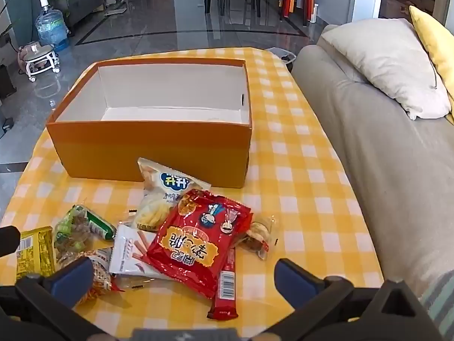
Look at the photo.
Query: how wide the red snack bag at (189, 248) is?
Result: Approx. 78mm.
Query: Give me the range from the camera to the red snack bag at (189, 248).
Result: Approx. 304mm.
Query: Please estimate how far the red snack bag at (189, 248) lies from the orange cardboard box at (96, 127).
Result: Approx. 199mm.
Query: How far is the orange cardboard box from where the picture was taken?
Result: Approx. 355mm.
